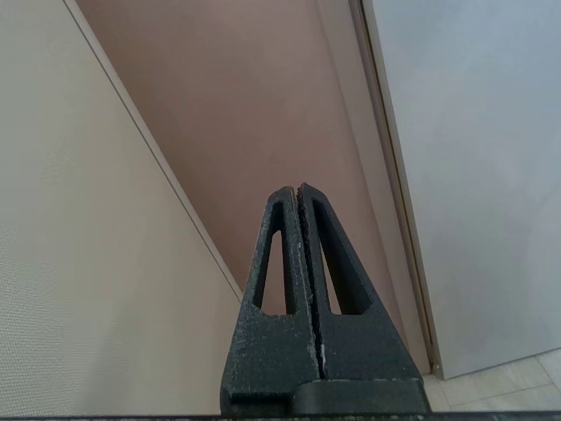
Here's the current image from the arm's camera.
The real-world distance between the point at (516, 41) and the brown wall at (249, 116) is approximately 34.0 centimetres.
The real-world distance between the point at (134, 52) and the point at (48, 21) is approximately 17.3 centimetres.
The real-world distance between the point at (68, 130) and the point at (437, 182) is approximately 47.2 centimetres.
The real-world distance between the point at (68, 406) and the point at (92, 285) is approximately 8.5 centimetres.
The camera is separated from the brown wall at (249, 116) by 54.0 centimetres.
